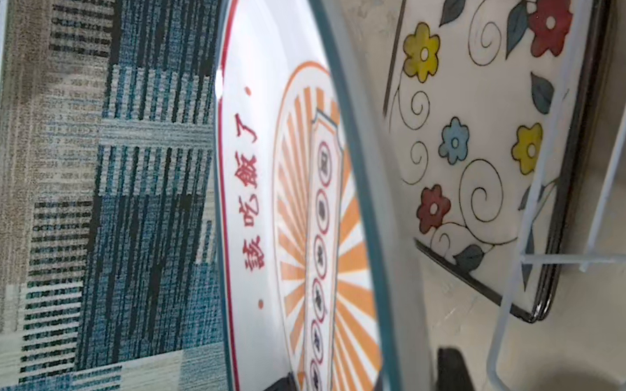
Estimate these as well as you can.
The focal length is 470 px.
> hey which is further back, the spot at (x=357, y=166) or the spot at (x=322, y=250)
the spot at (x=322, y=250)
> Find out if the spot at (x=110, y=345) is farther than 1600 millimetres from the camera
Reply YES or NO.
NO
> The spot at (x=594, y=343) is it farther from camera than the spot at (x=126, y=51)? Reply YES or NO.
NO
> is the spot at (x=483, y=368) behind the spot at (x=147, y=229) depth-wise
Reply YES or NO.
NO
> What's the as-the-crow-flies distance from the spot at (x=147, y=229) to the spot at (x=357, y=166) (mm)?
755 millimetres
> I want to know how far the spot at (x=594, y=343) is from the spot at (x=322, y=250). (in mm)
246 millimetres
